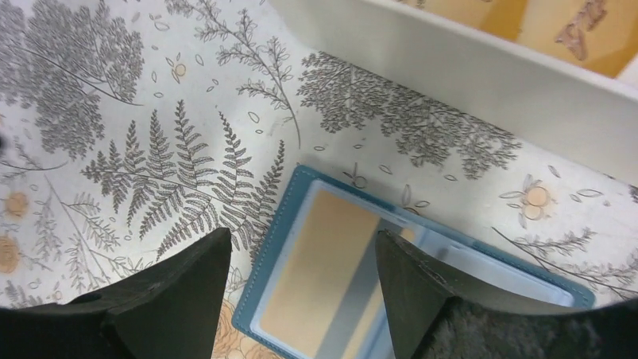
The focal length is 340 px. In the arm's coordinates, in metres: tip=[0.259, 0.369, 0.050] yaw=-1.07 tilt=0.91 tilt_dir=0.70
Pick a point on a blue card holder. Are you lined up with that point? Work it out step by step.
Blue card holder: at (505, 271)
Going straight down, the gripper lands at: (320, 230)
Offset right in the picture ~ 0.093 m
Offset up in the picture ~ -0.020 m
Picture right, in the arm's axes = (cos(yaw), sin(yaw)) = (cos(-1.07), sin(-1.07)) = (0.480, -0.877)
Picture up, in the arm's axes = (-sin(yaw), cos(yaw)) = (0.877, 0.480)
Move = offset right * picture right + offset up * picture up = 0.093 * (0.480, -0.877) + (-0.020) * (0.877, 0.480) = (0.027, -0.091) m
Goal = tip + move = (0.259, 0.369) + (0.027, -0.091) = (0.286, 0.278) m
Length of the move = sqrt(0.027**2 + (-0.091)**2) = 0.095 m
Lined up (within 0.02 m)? 0.095 >= 0.02, so no
